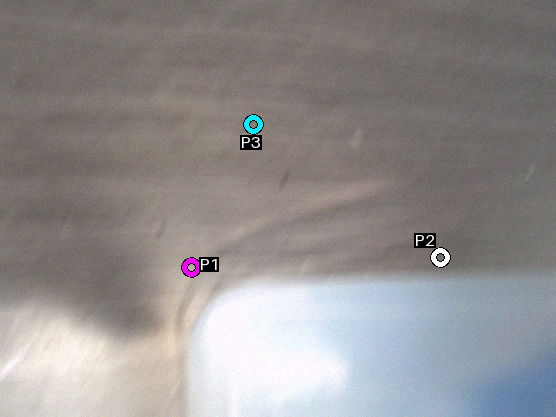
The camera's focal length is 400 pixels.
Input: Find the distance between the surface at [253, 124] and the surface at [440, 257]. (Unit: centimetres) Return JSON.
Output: {"result_cm": 8}
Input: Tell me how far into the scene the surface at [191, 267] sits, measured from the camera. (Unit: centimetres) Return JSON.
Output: {"result_cm": 10}
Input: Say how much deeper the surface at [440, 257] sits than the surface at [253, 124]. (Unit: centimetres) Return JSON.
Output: {"result_cm": 4}
